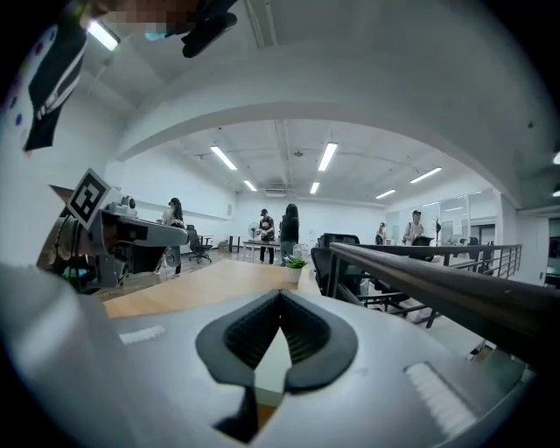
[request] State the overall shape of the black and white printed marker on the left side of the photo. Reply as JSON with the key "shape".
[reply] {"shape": "square"}
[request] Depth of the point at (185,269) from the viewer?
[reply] 9.2 ft.
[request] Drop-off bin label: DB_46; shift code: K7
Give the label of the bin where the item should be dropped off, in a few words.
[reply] Bin DB_46
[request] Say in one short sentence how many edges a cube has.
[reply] A cube has 12 edges.
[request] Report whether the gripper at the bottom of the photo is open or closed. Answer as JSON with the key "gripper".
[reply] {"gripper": "open"}
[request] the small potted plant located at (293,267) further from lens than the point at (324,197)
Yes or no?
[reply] No.
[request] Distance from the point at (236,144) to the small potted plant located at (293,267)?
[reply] 12.7 ft.
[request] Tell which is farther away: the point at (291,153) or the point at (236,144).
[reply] The point at (291,153).
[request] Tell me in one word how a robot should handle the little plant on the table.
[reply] Gently
